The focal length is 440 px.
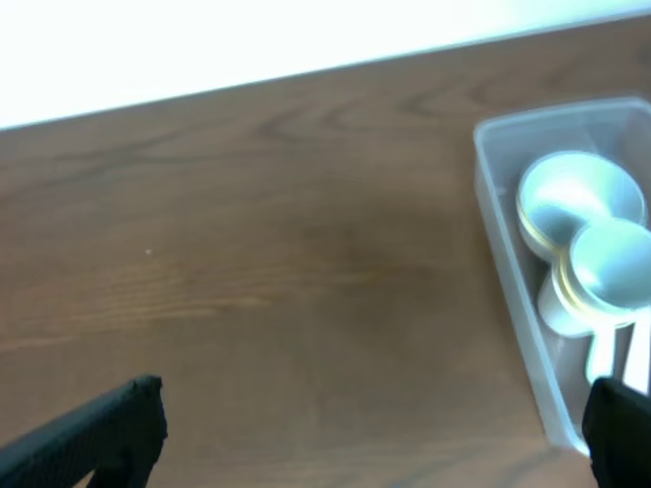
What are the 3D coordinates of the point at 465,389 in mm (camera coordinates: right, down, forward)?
(136, 141, 414)

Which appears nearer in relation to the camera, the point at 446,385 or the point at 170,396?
the point at 446,385

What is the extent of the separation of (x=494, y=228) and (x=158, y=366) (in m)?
0.382

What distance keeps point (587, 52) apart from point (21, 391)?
0.818m

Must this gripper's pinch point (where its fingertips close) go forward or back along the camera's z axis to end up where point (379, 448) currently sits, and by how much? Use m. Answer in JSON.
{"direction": "forward", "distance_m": 0.310}

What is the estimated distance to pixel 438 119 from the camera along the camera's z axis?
57.1 centimetres

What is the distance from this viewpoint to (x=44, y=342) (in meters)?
0.516

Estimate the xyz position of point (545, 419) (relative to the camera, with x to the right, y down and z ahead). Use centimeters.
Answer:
(19.6, 15.7, 37.3)

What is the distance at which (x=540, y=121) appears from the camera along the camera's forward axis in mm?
425

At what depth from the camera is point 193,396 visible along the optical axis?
18.08 inches

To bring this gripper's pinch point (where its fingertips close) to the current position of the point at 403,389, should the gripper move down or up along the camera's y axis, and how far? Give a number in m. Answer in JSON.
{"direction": "down", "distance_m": 0.109}

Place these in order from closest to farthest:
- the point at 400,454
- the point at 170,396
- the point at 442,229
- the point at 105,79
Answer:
the point at 400,454 → the point at 170,396 → the point at 442,229 → the point at 105,79

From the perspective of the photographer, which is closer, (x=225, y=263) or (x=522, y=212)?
(x=522, y=212)

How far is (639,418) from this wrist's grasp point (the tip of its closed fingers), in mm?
52

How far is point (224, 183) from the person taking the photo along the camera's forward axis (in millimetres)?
579

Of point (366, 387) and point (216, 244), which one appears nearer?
point (366, 387)

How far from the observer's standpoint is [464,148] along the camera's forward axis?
21.40 inches

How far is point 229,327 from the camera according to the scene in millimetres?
487

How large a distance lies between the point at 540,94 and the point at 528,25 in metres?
0.114

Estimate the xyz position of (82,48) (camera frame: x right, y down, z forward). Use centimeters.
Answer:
(-30.4, -24.7, 58.0)

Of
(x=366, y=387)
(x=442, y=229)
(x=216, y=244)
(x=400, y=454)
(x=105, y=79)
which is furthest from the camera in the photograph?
(x=105, y=79)

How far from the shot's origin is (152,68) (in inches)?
24.19

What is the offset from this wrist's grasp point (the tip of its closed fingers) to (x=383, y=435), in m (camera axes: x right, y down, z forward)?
(0.047, 0.147, 0.315)

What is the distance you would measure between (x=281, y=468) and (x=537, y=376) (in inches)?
9.92

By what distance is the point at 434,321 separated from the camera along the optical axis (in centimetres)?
45.0

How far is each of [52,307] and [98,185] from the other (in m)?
0.170

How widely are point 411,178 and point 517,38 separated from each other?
291 mm
